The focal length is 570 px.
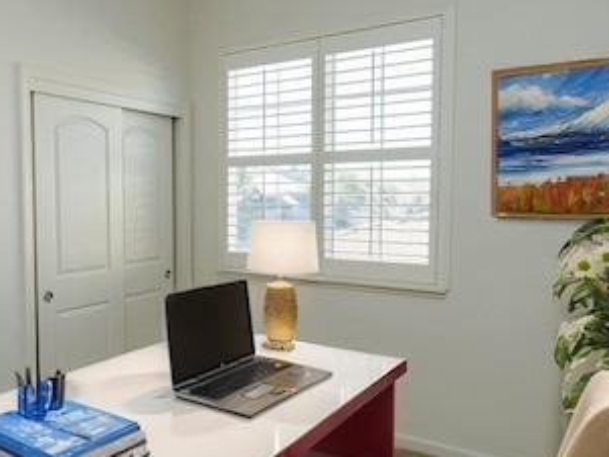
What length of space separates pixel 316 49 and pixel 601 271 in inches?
77.0

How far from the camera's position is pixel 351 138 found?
3.32 metres

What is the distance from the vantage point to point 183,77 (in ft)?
12.6

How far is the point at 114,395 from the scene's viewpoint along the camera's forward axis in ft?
5.51

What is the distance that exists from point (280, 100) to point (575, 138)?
1662 mm

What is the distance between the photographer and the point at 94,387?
174cm

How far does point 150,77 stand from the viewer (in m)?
3.55

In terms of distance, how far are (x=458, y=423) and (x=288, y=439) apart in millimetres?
1921

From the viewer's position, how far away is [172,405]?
5.31ft

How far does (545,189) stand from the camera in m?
2.79

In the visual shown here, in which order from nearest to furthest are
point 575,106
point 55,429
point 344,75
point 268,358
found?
point 55,429 → point 268,358 → point 575,106 → point 344,75

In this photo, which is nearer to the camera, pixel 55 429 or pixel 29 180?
pixel 55 429

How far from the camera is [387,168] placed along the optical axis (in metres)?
3.22

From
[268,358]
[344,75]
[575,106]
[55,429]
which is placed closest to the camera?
[55,429]

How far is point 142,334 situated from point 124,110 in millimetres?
1412

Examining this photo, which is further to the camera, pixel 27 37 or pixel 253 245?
pixel 27 37

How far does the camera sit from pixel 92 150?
124 inches

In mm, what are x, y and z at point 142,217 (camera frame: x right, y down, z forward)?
(-1039, -70, 3577)

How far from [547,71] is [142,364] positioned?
88.1 inches

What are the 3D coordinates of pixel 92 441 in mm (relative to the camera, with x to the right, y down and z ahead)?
(-441, 441, 1150)

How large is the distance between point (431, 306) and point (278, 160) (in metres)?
1.27

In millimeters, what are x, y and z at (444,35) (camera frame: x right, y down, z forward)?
(710, -997, 3020)

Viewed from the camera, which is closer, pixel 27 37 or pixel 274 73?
pixel 27 37
